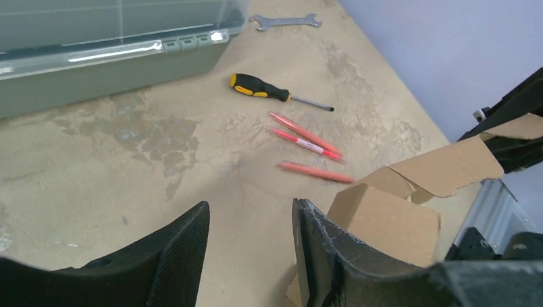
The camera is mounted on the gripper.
Estimate depth: point <344, 22>. I need it in metres. 0.665
Distance from camera: which is greater, point <456, 52> or point <421, 219>? point <456, 52>
Okay, point <264, 119> versus point <271, 268>: which one's closer to the camera? point <271, 268>
Tell me the distance from the viewpoint to point <358, 287>. I need it in metres. 0.061
Camera-to-point <134, 214> range, in metres? 0.333
How far is point <421, 219> to point <358, 287>, in metres? 0.122
Tell me the distance between point <344, 22> and point <271, 268>. I need it in metres. 0.561
